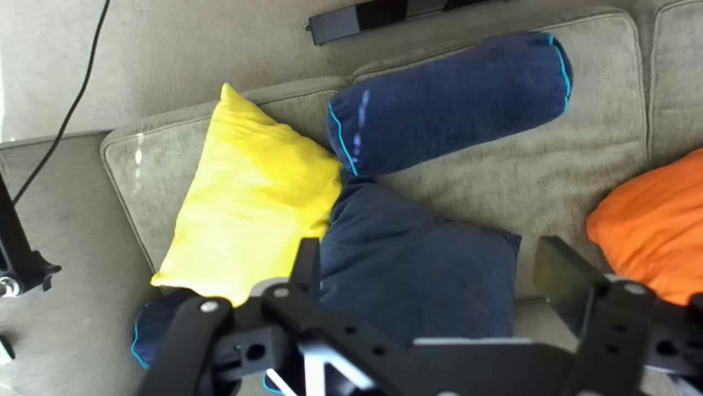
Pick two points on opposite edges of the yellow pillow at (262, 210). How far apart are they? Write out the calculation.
True span ≈ 28.4 cm
Edges: (191, 184), (323, 233)
Span in the image = √((323 - 191)² + (233 - 184)²) = 141 px
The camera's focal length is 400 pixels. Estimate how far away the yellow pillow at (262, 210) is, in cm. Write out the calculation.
Distance from the camera = focal length · true span / span in the image = 400 · 28.4 / 141 = 80.6 cm
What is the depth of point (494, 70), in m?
0.650
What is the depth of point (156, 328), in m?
0.876
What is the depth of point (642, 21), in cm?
76.5
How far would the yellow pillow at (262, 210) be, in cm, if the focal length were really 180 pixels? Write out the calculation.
Distance from the camera = focal length · true span / span in the image = 180 · 28.4 / 141 = 36.3 cm
